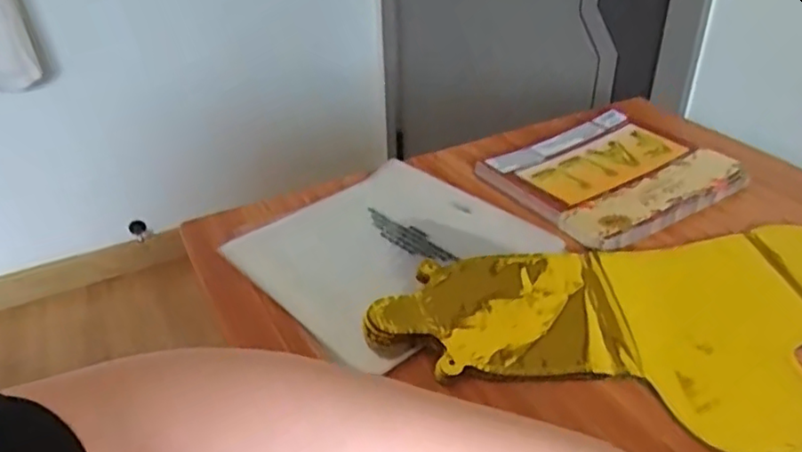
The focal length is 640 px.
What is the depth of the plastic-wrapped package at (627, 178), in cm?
60.4
